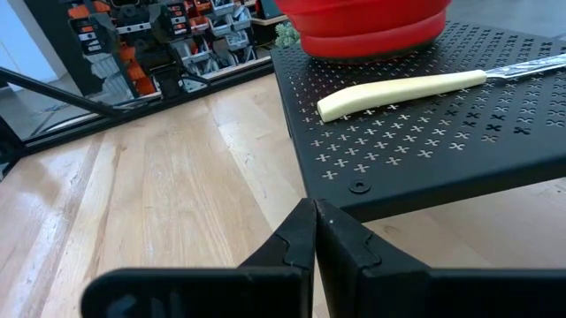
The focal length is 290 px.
The camera depth at pixel (7, 26) is 373 cm.
The real-world distance between pixel (276, 97) and pixel (7, 26) is approximately 503 cm.
With pixel (321, 53) set to zero depth, pixel (135, 26) sits at 22 cm.
